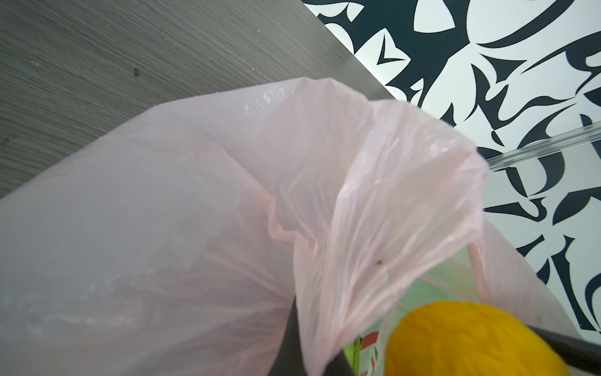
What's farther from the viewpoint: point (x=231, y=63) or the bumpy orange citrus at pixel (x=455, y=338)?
point (x=231, y=63)
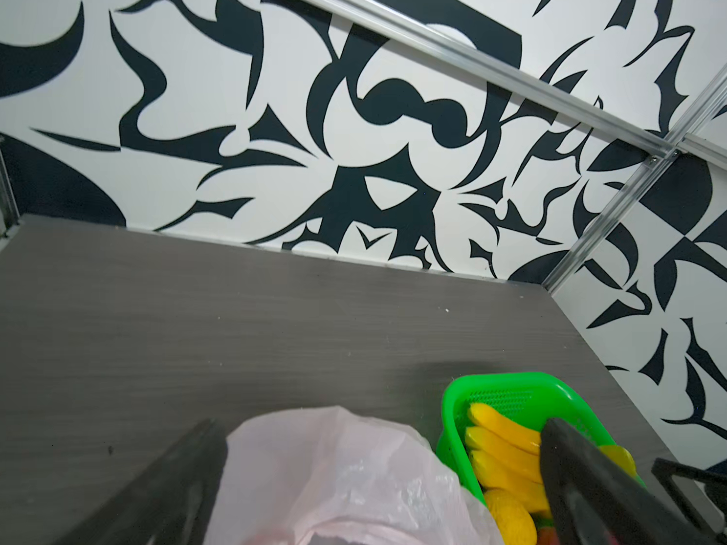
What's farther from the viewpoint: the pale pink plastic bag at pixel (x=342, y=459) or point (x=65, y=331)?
point (x=65, y=331)
